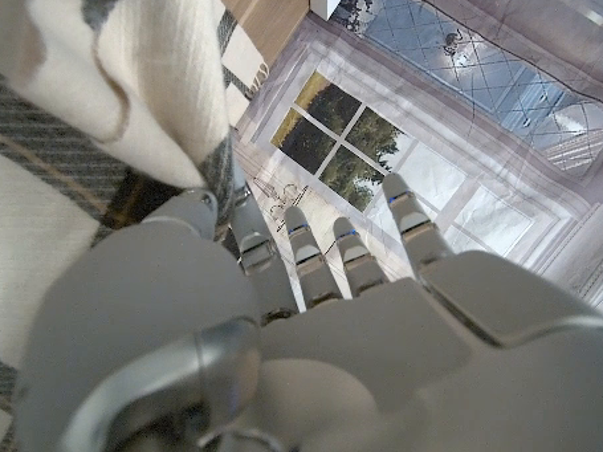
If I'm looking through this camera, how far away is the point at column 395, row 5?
24.3 inches
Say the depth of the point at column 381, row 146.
23.6 inches
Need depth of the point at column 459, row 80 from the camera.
23.1 inches
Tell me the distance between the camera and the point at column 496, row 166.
22.5 inches
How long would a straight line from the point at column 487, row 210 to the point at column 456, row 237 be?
2.9 inches
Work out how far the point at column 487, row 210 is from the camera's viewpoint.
22.5 inches
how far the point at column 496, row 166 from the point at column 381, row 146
8.5 inches
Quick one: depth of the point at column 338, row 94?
24.3 inches
